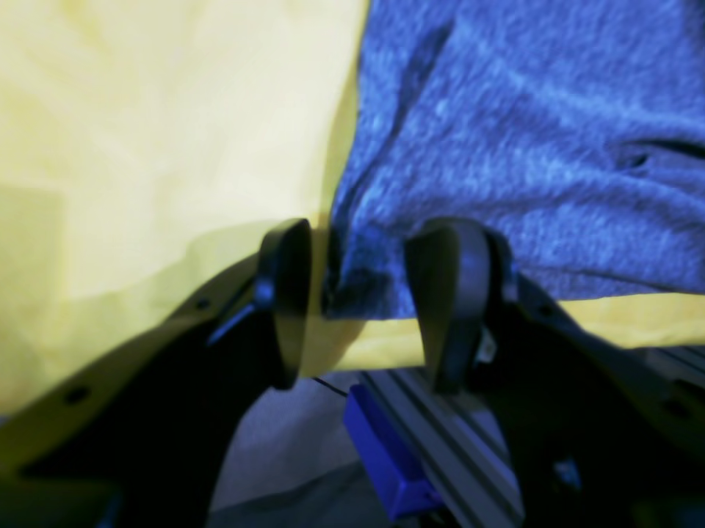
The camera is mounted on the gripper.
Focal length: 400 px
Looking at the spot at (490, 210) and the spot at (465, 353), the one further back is the spot at (490, 210).
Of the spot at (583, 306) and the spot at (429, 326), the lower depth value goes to the spot at (429, 326).
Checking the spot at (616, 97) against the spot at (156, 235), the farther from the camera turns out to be the spot at (616, 97).
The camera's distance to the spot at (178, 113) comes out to 12.0 cm.
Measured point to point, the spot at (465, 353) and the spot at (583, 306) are 14.1 cm apart.
